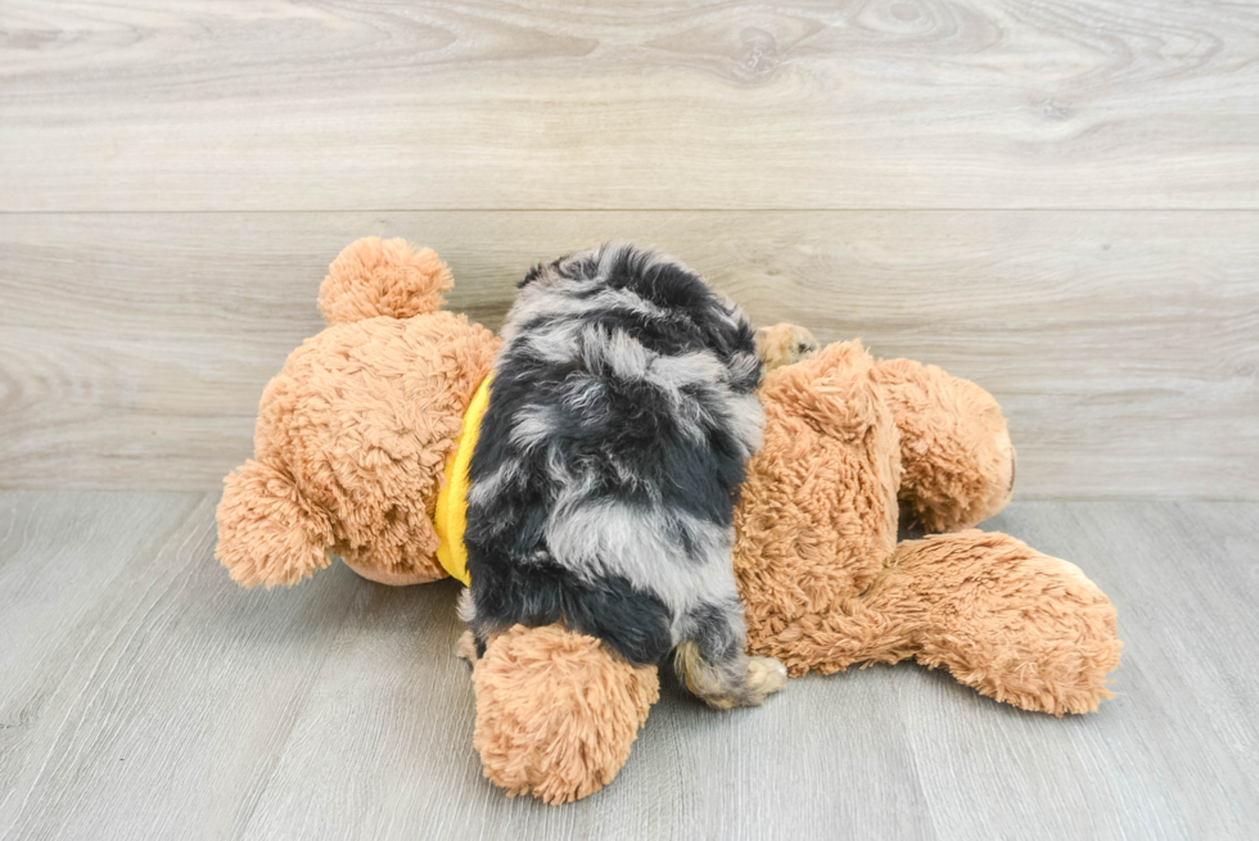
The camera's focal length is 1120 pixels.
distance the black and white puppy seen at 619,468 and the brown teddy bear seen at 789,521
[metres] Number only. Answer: 0.12
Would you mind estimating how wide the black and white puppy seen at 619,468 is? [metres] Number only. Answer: 0.14
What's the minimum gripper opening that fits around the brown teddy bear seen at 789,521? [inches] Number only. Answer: 10
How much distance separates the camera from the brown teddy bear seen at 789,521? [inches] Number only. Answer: 24
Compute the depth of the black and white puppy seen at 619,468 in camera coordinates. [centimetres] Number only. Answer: 55
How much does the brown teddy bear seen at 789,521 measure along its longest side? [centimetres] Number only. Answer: 47
